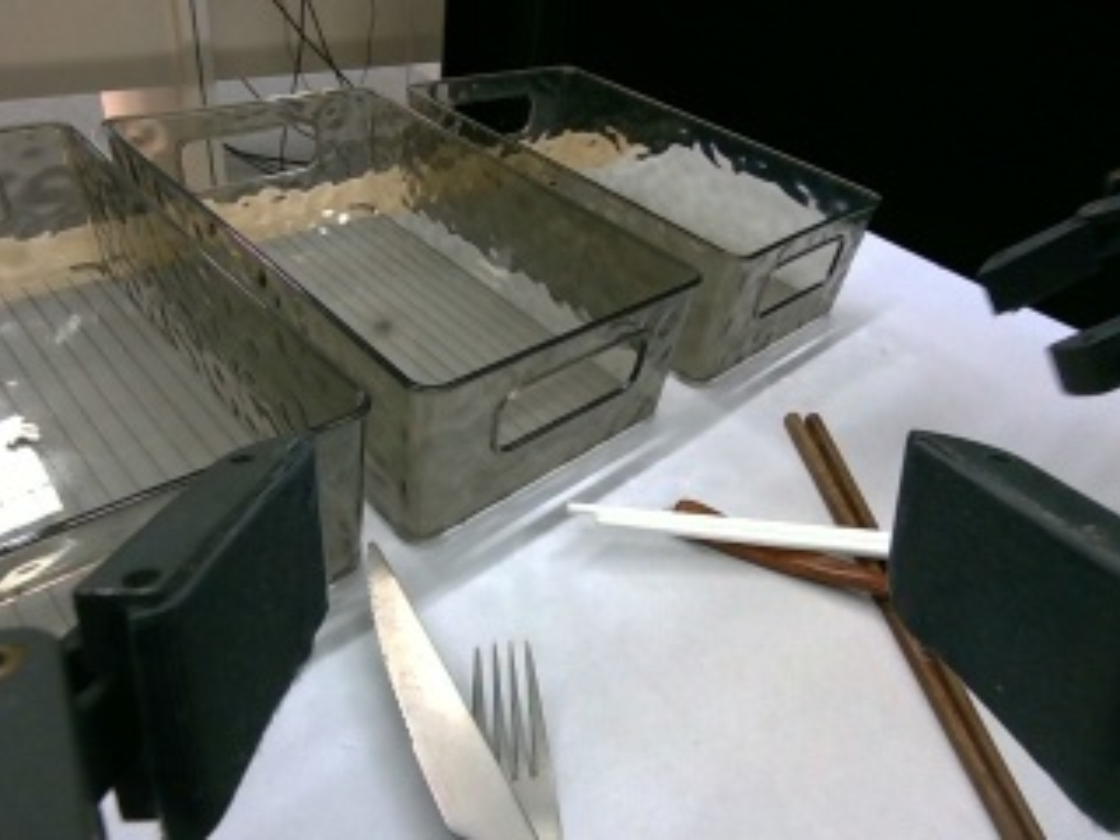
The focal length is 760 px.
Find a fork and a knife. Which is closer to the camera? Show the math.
Fork: pixel (509, 715), depth: about 24.4 cm
Knife: pixel (481, 810), depth: about 20.7 cm
Compare the depths: 20.7 < 24.4
Answer: knife
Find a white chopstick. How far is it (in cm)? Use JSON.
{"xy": [726, 530], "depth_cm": 30.6}
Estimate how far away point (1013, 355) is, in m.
0.48
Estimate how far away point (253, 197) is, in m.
0.44
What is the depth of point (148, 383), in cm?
33.4
